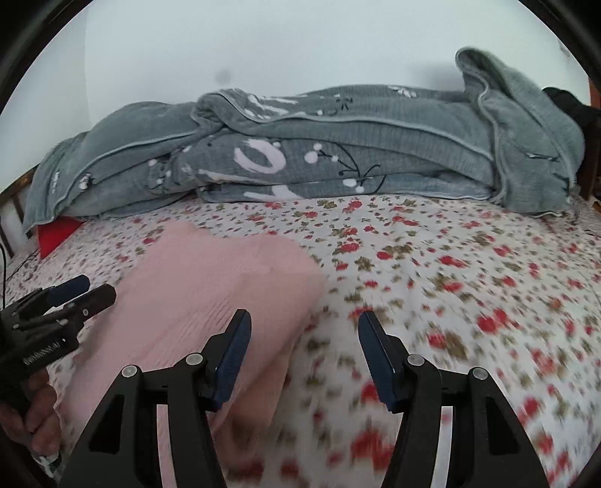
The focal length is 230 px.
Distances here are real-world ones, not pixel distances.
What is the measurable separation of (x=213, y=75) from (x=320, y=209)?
639 millimetres

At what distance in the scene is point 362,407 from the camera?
0.122m

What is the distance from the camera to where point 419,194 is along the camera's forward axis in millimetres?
364

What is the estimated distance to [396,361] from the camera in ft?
0.233

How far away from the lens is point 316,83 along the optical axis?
0.552 meters

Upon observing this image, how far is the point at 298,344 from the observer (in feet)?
0.572

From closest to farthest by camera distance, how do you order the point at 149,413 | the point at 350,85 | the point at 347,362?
the point at 149,413 → the point at 347,362 → the point at 350,85

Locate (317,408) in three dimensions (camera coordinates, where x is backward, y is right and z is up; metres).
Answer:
(-0.125, 0.008, -0.098)

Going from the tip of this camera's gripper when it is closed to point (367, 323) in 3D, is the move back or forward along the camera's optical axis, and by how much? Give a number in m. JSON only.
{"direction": "back", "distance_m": 0.029}

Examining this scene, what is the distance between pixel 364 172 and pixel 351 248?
0.559ft

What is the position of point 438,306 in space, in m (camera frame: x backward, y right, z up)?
(-0.180, 0.120, -0.046)

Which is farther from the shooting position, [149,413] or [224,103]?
[224,103]

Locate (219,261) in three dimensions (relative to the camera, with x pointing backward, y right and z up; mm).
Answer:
(-189, -73, -5)

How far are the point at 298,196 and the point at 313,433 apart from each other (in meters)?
0.357

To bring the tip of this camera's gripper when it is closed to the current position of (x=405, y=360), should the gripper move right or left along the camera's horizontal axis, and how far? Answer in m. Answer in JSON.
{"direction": "right", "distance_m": 0.034}

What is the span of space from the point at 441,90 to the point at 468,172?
39.6 centimetres

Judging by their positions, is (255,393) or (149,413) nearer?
(149,413)

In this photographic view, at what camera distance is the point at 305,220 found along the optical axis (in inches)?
13.76

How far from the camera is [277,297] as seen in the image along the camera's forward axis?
0.148 metres

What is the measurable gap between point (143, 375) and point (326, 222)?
0.306 meters

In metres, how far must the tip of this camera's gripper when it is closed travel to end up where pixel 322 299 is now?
0.088

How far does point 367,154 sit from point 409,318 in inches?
11.23

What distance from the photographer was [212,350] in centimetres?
7.9

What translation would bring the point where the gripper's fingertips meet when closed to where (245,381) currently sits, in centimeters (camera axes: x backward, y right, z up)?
(1.8, -3.4, -3.3)

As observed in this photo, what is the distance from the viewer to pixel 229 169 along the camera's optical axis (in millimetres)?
386

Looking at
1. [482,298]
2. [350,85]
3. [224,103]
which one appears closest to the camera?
[482,298]

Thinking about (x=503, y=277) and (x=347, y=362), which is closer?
(x=347, y=362)
